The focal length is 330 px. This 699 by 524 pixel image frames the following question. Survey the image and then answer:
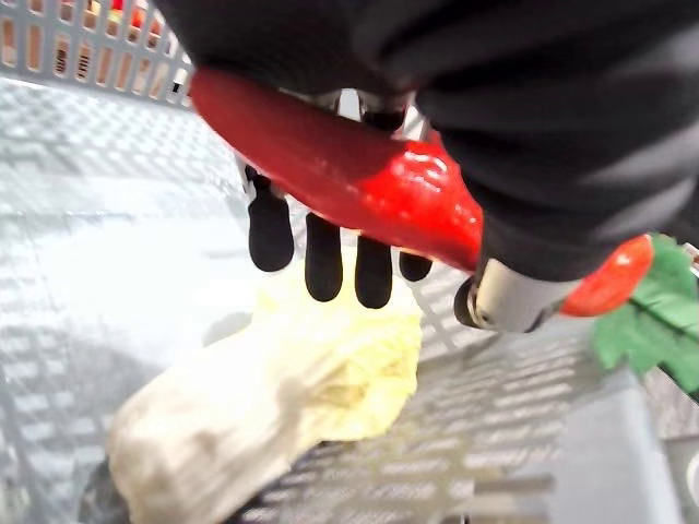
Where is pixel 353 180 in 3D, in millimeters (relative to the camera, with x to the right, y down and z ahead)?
(-1, -22, 81)

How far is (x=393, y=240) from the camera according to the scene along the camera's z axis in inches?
3.62

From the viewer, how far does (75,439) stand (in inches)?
6.32

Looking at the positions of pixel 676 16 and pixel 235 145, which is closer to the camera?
pixel 676 16

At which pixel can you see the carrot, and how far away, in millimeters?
[350,181], 81 millimeters

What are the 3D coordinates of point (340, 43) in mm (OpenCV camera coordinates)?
(-4, -44, 63)

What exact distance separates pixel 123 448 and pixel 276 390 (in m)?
0.071

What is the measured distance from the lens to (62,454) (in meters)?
0.155

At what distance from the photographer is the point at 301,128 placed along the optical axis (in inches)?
3.03

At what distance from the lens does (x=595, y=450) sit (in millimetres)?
134

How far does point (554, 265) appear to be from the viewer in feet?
0.217

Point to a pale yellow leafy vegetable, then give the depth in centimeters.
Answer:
(273, 404), 18.3 centimeters

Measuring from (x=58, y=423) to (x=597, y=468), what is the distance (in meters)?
0.241

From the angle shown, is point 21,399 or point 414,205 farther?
point 21,399

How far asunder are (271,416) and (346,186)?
5.74 inches

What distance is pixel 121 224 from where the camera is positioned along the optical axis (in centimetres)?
23.6

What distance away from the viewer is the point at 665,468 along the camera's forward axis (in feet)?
0.401

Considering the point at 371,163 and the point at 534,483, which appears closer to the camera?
the point at 371,163

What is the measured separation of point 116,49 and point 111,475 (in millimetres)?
290
